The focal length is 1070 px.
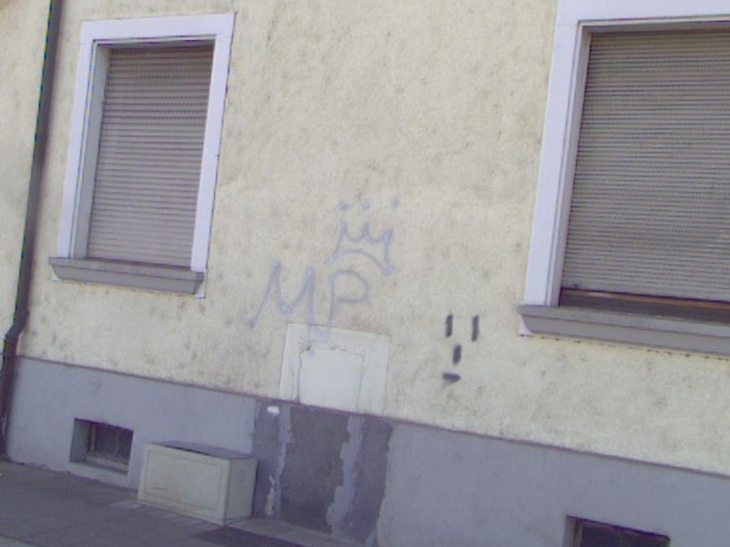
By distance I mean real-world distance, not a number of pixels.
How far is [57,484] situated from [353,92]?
3593mm

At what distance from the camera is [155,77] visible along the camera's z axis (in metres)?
8.68

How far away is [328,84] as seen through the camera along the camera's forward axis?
7.76 metres

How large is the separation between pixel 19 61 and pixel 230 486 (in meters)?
4.23

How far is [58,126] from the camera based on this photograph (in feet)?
29.1

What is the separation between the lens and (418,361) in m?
7.25

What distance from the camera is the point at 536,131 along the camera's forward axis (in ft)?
23.1

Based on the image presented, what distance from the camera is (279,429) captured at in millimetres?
7601

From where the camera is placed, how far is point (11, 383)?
28.4ft

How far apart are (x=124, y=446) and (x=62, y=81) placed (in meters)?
2.99

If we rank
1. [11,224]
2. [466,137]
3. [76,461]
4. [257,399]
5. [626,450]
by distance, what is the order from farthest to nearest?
[11,224]
[76,461]
[257,399]
[466,137]
[626,450]

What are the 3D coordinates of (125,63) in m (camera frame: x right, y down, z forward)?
(-2.00, -1.67, 8.84)

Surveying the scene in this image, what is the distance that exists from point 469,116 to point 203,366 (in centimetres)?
264

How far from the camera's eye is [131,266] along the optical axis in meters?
8.50

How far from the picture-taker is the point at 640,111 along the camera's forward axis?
22.8ft

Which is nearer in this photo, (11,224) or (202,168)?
(202,168)

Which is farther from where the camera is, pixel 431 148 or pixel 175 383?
pixel 175 383

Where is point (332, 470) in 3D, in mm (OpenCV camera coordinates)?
(-233, 1312, 7363)

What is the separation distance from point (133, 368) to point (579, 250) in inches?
139

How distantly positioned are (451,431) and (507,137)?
188 centimetres

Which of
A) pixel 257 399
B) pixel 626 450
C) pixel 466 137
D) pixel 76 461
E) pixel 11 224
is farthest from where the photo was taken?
pixel 11 224

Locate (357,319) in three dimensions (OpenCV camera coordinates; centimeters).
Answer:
(-6, 31, 749)

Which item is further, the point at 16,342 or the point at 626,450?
the point at 16,342
